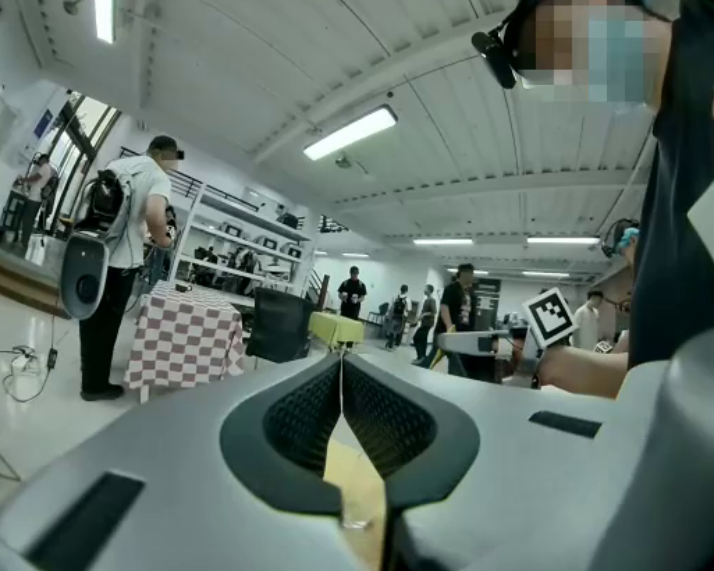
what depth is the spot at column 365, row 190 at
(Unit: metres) About 3.613 metres.
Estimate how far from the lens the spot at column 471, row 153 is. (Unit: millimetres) About 2111 millimetres.
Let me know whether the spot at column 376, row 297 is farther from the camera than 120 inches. Yes.
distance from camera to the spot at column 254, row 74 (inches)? About 54.0 inches.
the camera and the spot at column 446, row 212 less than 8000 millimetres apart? Yes.
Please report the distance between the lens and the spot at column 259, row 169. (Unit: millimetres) About 3138 millimetres.
